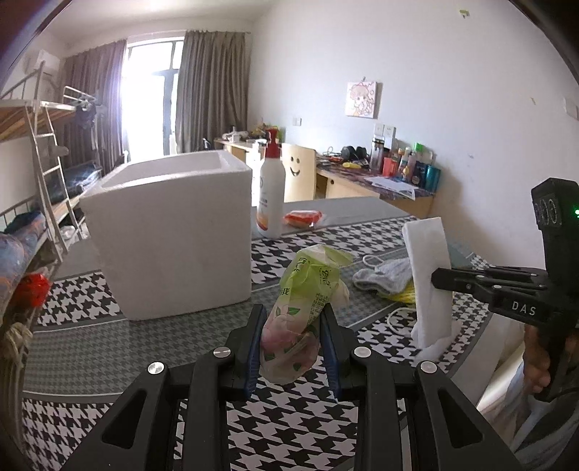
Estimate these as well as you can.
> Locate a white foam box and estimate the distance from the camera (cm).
(x=169, y=236), 18.3 centimetres
